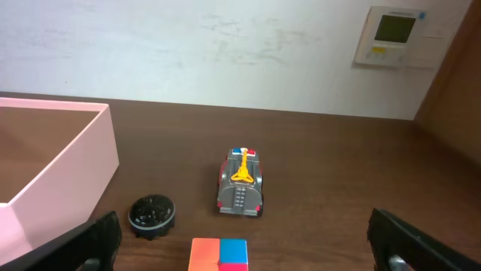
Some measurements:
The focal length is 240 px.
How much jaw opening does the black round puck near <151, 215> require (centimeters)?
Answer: I'd say 5.0 cm.
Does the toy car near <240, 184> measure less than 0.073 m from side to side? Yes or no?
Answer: yes
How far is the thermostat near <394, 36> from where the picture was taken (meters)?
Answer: Approximately 0.544 m.
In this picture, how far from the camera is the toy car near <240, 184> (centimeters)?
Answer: Approximately 26.3 cm.
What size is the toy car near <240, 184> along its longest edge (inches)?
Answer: 3.2 in or so.
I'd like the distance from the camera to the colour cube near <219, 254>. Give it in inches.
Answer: 8.3 in or so.
